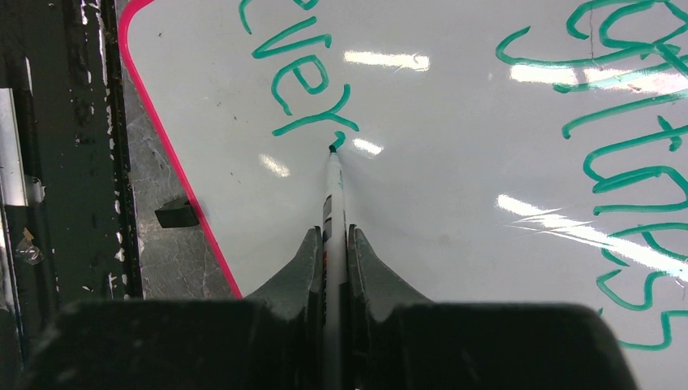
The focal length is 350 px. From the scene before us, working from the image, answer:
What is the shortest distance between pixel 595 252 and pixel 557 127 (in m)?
0.06

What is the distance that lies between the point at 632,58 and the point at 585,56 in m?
0.02

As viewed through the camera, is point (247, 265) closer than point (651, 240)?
No

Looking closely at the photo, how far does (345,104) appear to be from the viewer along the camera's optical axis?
17.5cm

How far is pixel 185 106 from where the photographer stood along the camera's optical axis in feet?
0.66

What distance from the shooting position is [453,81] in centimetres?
15.7

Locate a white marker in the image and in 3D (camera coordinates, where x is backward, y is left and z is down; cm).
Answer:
(333,187), at (-16.1, 0.4, -0.4)

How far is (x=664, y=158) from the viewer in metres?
0.14

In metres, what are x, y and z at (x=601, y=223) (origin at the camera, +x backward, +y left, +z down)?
(-0.160, -0.119, 0.012)

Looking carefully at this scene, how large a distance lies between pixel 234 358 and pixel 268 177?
178 mm

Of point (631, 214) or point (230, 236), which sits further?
point (230, 236)

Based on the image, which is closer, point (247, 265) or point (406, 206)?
point (406, 206)

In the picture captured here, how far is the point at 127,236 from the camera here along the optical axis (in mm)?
237

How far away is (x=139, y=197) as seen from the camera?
237 mm

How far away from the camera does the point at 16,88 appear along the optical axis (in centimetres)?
20.5

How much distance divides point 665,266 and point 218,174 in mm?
233

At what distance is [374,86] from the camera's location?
16.8cm

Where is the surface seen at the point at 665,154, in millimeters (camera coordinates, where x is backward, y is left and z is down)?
(-144, -134, -17)
